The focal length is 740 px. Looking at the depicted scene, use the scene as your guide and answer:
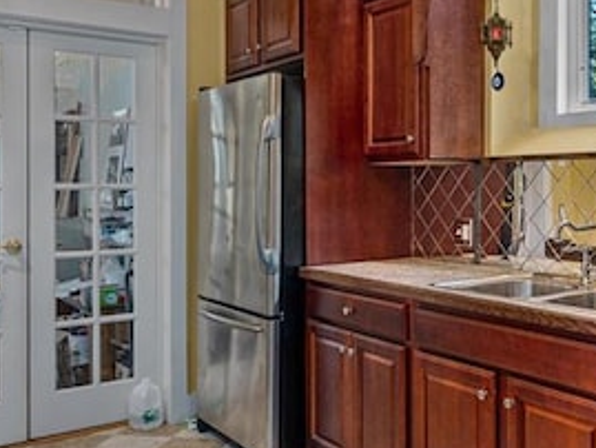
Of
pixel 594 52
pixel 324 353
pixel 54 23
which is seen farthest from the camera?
pixel 54 23

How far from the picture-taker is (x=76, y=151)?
4.08 metres

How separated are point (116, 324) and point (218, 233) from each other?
858 mm

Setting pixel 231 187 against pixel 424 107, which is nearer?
pixel 424 107

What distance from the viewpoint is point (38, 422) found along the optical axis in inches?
159

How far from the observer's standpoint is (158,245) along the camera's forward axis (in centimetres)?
427

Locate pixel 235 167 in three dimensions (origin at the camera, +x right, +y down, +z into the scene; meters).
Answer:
(-0.27, -0.27, 3.59)

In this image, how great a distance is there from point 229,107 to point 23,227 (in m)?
1.19

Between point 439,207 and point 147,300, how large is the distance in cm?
173

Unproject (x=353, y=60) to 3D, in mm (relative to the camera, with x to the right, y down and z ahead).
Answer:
(268, -767, 3456)

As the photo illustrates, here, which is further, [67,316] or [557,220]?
[67,316]

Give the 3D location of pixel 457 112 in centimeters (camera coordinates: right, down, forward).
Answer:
(68, -48, 307)

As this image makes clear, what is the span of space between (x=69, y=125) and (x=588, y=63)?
8.58ft

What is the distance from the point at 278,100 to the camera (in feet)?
10.8

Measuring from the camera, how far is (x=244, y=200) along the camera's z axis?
3.52 meters

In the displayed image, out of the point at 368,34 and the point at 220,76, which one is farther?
the point at 220,76

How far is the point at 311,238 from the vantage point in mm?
3379

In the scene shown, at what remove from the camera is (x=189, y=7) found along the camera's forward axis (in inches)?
166

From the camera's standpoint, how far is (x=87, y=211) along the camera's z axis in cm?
411

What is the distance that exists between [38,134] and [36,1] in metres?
0.64

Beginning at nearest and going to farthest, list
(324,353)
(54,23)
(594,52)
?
1. (594,52)
2. (324,353)
3. (54,23)

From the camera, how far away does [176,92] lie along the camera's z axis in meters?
4.17

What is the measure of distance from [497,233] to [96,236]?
211cm
